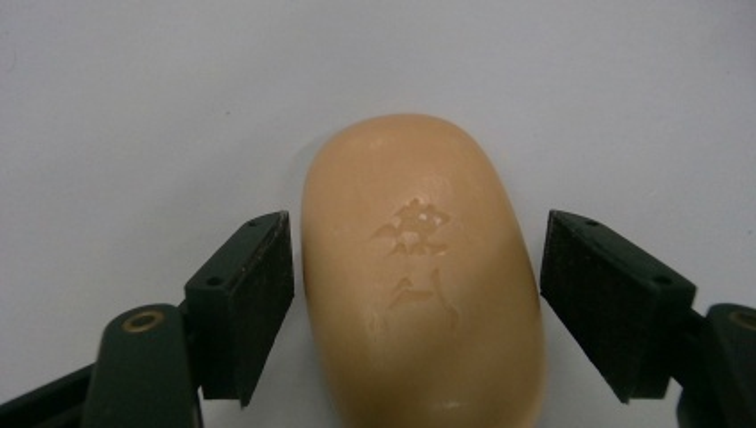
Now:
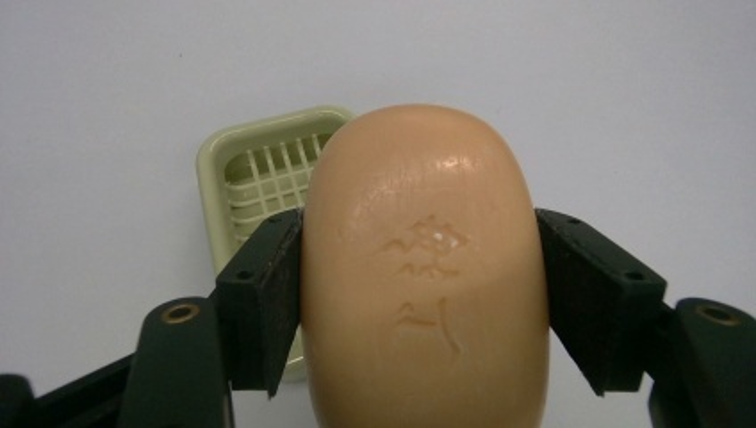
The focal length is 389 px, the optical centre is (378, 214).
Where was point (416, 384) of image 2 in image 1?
moved
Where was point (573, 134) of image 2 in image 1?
[158, 74]
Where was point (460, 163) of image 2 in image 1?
moved
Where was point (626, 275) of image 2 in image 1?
on the gripper
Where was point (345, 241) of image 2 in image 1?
moved
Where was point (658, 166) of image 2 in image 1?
[311, 84]
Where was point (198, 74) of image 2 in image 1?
out of view
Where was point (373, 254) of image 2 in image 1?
moved
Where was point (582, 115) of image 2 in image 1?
[176, 31]
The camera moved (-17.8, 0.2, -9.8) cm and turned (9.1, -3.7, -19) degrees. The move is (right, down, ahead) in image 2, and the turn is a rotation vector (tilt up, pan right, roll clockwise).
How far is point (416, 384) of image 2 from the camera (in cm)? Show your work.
Same point in image 1: it moved, so can't triangulate
Depth ≈ 7.2 cm
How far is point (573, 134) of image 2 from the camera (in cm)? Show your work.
Same point in image 1: (158, 74)
Lens distortion: small
With the camera's turn undone = (158, 74) rotated by (-9.1, 3.7, 19) degrees = (243, 89)
Shift in x = 243 − 573 = -330 px
Pixels from centre = 243 − 378 = -135 px
Depth = (focal length × move right − pixels from centre × move ahead) / shift = (389 × (-17.8) − (-135) × (-9.8)) / (-330) = (-6924.2 − 1323) / (-330) = -8247.2 / (-330) = 25.0 cm
